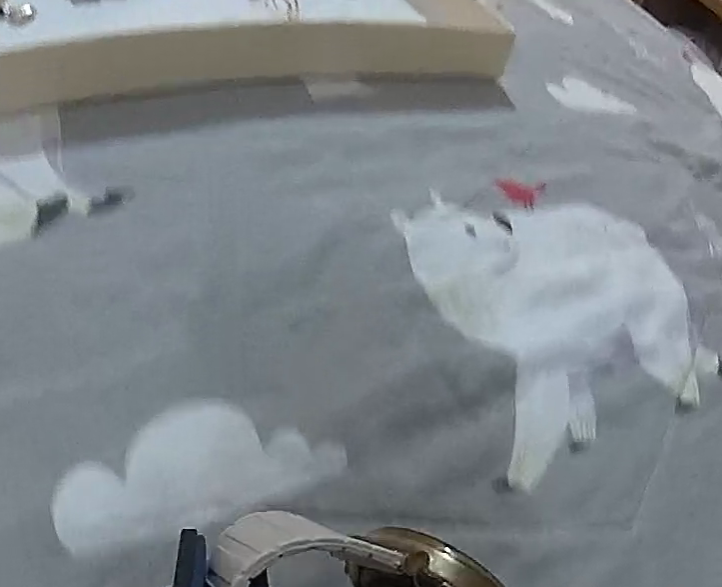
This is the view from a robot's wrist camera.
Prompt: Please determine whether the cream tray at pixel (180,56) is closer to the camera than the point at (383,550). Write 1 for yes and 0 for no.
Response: 0

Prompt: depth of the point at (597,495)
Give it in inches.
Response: It's about 7.6 inches away.

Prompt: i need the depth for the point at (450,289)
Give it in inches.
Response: Close to 9.1 inches.

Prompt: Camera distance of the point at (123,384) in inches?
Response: The depth is 6.7 inches.

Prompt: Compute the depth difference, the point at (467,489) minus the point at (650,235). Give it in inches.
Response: Something like -4.8 inches.

